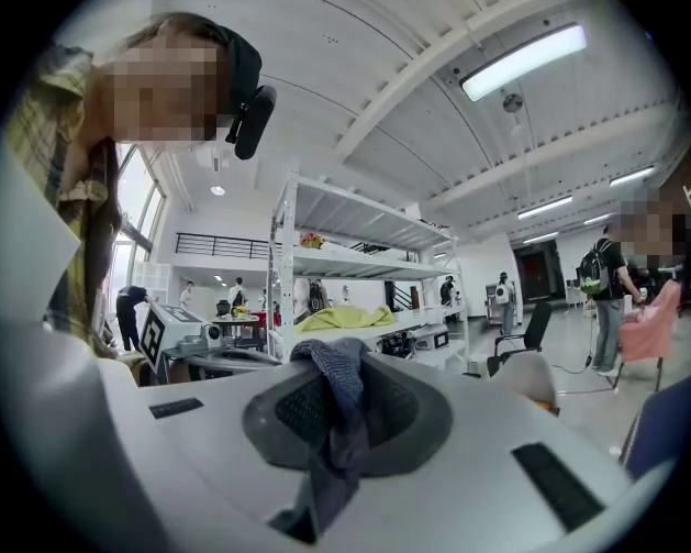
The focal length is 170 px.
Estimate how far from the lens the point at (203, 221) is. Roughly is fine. 5.9 m
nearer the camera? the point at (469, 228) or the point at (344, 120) the point at (344, 120)
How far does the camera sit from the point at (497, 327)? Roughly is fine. 3.7 m
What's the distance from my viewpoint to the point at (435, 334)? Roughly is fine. 1.5 m
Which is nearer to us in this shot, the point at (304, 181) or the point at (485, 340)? the point at (304, 181)
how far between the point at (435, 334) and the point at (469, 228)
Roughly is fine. 3.8 m
